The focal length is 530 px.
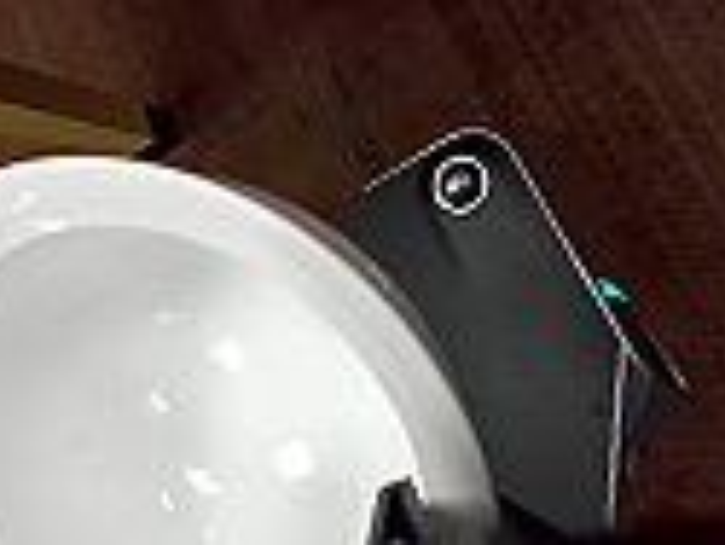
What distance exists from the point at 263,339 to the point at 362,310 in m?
0.041

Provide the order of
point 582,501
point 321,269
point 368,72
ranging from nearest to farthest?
point 321,269 < point 582,501 < point 368,72

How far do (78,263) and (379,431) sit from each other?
0.343 feet

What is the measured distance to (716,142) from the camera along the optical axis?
0.641m

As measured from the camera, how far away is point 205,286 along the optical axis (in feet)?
0.527

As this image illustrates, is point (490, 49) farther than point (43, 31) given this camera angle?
No

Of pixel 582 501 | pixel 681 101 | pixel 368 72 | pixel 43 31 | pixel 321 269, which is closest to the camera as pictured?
pixel 321 269

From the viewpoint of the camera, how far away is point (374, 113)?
83.2 cm

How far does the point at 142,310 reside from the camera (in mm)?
164

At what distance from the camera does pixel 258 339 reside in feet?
0.531

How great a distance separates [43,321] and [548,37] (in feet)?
2.407

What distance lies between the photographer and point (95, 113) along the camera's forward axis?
2.787ft

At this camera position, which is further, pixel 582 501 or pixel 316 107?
pixel 316 107

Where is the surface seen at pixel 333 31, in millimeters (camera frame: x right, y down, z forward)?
(-47, -394, 855)

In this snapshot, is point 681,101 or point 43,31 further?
point 43,31

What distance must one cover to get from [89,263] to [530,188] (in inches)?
15.67

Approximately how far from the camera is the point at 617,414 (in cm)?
43.3

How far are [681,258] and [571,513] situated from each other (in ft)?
1.251

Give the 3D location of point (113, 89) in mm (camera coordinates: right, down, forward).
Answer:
(-516, -379, 1080)

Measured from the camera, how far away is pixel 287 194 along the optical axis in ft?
2.993

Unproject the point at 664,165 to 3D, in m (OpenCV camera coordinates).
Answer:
(0.381, -0.136, 0.665)

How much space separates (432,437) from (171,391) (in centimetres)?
8.6

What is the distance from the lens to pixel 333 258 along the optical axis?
0.138 meters
